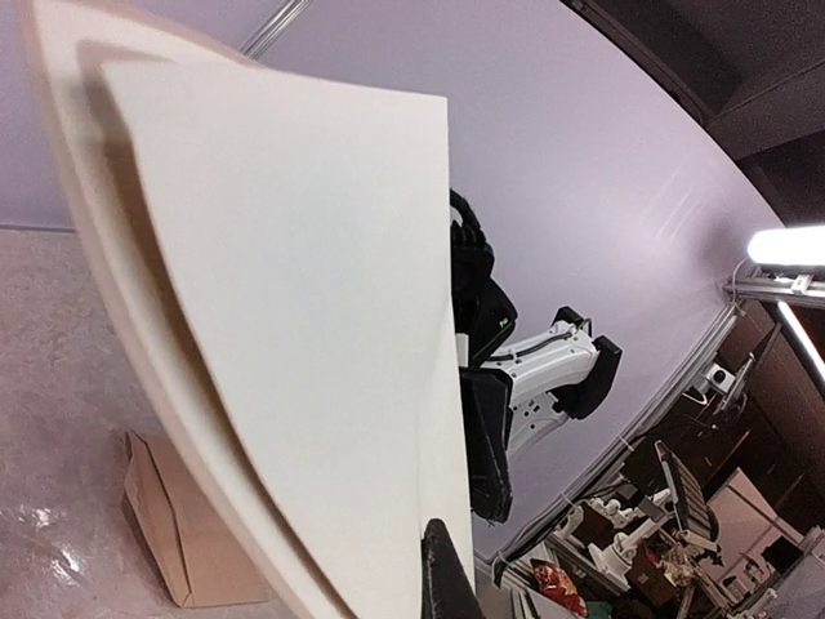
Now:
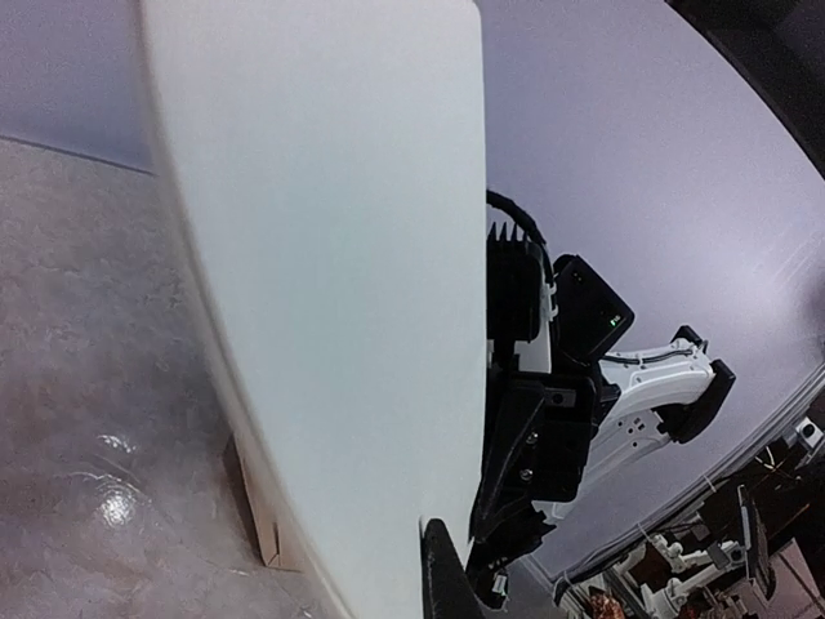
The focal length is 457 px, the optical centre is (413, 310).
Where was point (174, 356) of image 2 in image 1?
[61, 415]
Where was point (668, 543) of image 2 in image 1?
[604, 502]
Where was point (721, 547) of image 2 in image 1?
[653, 500]
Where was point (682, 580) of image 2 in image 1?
[628, 534]
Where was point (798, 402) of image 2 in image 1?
[704, 350]
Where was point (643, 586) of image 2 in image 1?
[590, 545]
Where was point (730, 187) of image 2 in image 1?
[603, 149]
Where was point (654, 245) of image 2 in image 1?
[529, 219]
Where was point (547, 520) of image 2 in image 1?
hidden
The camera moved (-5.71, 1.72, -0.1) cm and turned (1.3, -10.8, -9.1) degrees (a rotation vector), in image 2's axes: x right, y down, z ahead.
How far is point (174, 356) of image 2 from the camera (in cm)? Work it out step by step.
Match in image 1: (61, 415)
Lens distortion: too large to triangulate
Estimated depth ≈ 43.6 cm
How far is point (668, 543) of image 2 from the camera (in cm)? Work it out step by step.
Match in image 1: (604, 502)
Lens distortion: too large to triangulate
Estimated depth ≈ 105.3 cm
